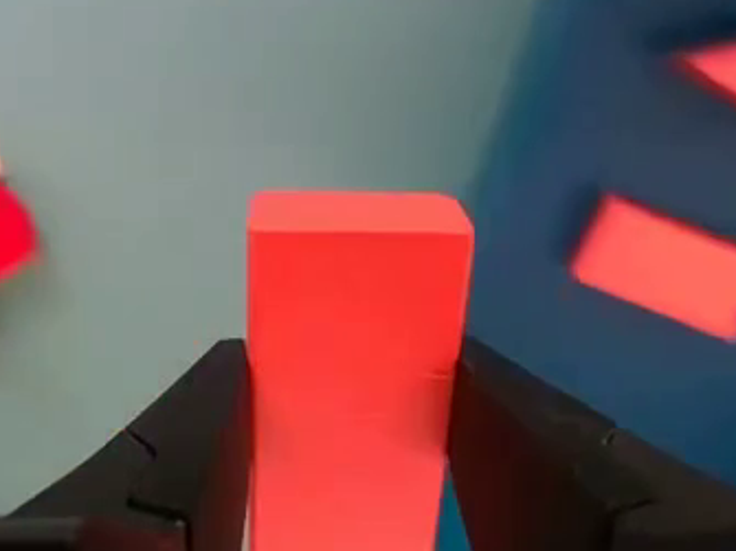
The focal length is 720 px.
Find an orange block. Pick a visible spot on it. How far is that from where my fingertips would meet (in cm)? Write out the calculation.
Where the fingertips would meet: at (363, 376), depth ≈ 10.9 cm
Orange block: at (677, 271), depth ≈ 25.0 cm
Forward = object depth - fingertip depth = 25.0 - 10.9 = 14.1 cm
Right of the fingertips ≈ 12.5 cm
Down from the fingertips ≈ -1.3 cm
Total distance = √(forward² + right² + down²) = √(14.1² + 12.5² + (-1.3)²) = 18.9 cm
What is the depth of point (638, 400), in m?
0.290
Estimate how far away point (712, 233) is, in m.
0.257
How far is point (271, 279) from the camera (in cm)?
9.3
